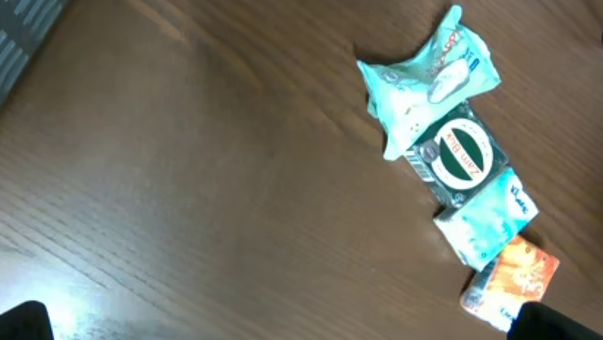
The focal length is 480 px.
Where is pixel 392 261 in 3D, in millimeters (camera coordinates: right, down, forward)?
(74, 75, 393)

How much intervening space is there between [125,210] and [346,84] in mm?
193

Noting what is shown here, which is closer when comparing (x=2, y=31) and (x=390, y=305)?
(x=2, y=31)

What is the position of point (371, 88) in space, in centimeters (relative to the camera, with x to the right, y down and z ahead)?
(5.3, -6.2, 36.7)

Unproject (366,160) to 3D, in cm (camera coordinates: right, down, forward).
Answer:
(5.2, -0.8, 38.5)

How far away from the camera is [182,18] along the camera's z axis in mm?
342

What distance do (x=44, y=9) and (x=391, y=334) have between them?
13.58 inches

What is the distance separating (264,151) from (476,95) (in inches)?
7.56

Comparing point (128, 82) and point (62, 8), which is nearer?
point (62, 8)

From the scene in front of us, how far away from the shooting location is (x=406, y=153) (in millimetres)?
382

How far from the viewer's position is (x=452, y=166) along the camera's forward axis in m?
0.382

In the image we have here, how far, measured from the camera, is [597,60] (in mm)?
450

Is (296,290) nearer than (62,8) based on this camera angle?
No

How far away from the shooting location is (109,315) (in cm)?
33.1

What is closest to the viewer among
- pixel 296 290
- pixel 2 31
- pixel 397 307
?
pixel 2 31

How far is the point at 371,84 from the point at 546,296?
255 mm

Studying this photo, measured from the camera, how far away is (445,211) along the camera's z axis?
39.6 cm

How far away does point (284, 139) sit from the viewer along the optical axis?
1.200ft

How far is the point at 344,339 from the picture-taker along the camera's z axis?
383 millimetres

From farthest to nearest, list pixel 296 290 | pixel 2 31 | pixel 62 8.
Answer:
pixel 296 290 → pixel 62 8 → pixel 2 31

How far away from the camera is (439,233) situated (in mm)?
405

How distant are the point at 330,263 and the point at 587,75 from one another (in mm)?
298

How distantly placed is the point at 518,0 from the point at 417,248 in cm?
23.6
